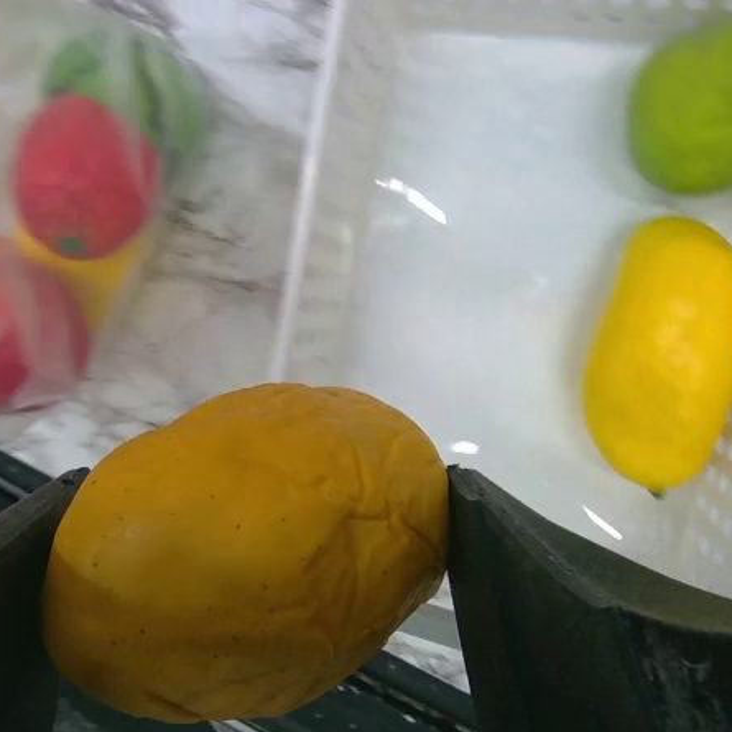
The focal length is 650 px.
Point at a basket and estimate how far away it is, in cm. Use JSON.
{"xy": [471, 198], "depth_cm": 33.4}
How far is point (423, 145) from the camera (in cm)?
33.8
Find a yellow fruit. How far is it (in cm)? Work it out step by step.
Position in the image: (665, 366)
Opposite edges: (627, 477), (711, 229)
Size in the image = √((711 - 627)² + (477 - 229)²) = 262 px
True size ≈ 11.2 cm
Depth = focal length × true size / size in the image = 650 × 11.2 / 262 = 27.8 cm
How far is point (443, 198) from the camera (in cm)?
33.8
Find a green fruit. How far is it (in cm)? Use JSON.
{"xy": [727, 102], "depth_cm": 23.3}
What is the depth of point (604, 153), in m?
0.313
